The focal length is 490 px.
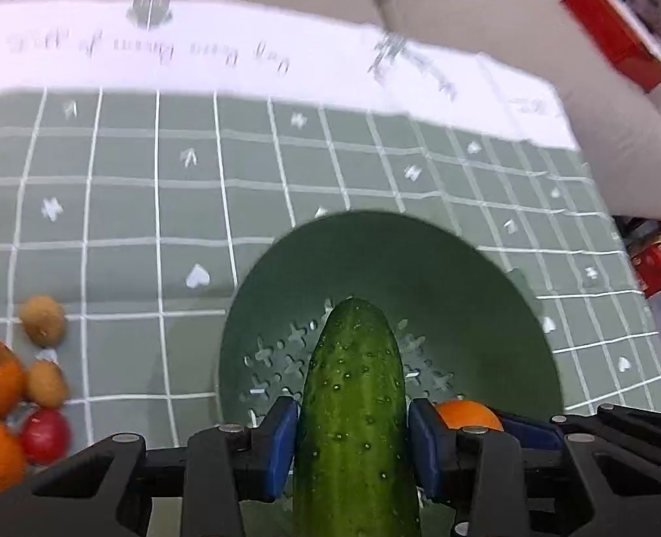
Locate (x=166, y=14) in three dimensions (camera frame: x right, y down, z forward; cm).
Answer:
(-16.4, -25.1, 41.5)

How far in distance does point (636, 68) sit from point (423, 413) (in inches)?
41.36

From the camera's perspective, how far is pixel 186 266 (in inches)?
11.57

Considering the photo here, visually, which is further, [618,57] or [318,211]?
[618,57]

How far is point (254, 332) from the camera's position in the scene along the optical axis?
265 mm

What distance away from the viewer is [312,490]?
11.3 cm

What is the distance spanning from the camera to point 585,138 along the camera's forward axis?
758 mm

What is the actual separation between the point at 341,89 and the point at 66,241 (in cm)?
28.8

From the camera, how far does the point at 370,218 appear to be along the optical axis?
0.267 metres

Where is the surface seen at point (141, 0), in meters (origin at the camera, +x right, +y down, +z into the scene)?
(-0.194, -0.274, 0.415)

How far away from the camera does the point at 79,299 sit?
26.0 cm

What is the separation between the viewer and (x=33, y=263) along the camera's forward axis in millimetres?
258

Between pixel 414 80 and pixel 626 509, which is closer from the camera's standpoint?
pixel 626 509

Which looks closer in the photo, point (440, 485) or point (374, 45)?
point (440, 485)

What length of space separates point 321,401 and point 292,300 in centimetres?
15.2

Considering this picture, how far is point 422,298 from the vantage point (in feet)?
1.015

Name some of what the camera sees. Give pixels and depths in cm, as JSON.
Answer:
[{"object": "long bumpy green cucumber", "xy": [355, 413], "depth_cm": 12.9}]

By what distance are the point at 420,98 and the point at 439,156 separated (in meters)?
0.084
